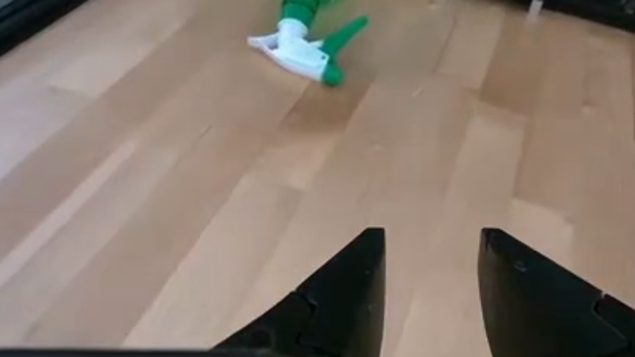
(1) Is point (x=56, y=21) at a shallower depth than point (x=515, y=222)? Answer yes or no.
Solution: No.
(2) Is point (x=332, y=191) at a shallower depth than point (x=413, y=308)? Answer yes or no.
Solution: No.
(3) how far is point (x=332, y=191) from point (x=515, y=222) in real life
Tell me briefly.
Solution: Point (x=515, y=222) and point (x=332, y=191) are 13.5 cm apart.
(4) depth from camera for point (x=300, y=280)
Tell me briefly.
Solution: Point (x=300, y=280) has a depth from the camera of 32.6 cm.
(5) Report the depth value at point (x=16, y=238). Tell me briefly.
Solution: Point (x=16, y=238) appears at a camera distance of 34.1 cm.
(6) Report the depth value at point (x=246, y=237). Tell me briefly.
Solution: The camera sees point (x=246, y=237) at a depth of 34.6 cm.
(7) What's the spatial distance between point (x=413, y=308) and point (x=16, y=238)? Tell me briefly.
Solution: In the real scene, point (x=413, y=308) and point (x=16, y=238) are separated by 24.8 cm, point to point.
